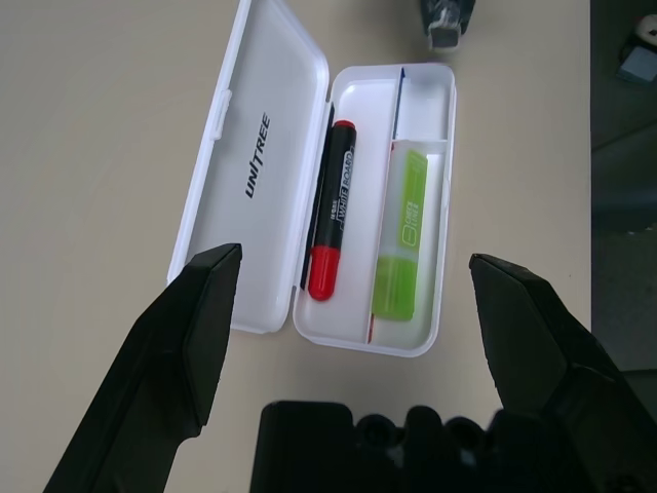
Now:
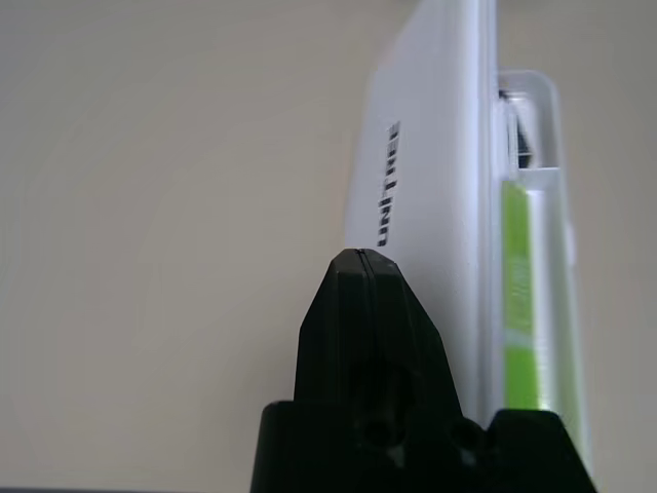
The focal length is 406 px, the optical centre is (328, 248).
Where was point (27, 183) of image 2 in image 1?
[44, 139]
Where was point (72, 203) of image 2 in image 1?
[87, 158]
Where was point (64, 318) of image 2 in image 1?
[93, 249]
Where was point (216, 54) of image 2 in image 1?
[200, 30]
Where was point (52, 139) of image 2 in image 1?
[60, 100]
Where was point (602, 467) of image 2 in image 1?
[446, 334]
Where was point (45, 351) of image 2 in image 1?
[82, 273]
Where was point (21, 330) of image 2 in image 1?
[59, 258]
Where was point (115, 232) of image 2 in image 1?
[127, 183]
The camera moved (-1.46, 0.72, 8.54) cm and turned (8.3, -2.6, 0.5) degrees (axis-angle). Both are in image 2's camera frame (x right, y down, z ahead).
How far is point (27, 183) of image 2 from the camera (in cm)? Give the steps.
Match in image 1: (44, 139)
Lens distortion: small
Without the rotation = (44, 139) rotated by (-8.3, 2.6, -0.5) degrees = (77, 205)
Disparity in x = 77 - 27 = 50 px
Pixels from centre = 77 - 328 = -251 px
Depth = (focal length * move right - pixels from centre * move ahead) / disparity = (406 * (-1.46) - (-251) * 8.54) / 50 = (-592.76 - (-2143.54)) / 50 = 1550.78 / 50 = 31.0 cm
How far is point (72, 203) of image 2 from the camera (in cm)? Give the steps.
Match in image 1: (87, 158)
Lens distortion: small
Without the rotation = (87, 158) rotated by (-8.3, 2.6, -0.5) degrees = (115, 222)
Disparity in x = 115 - 72 = 43 px
Pixels from centre = 115 - 328 = -213 px
Depth = (focal length * move right - pixels from centre * move ahead) / disparity = (406 * (-1.46) - (-213) * 8.54) / 43 = (-592.76 - (-1819.02)) / 43 = 1226.26 / 43 = 28.5 cm
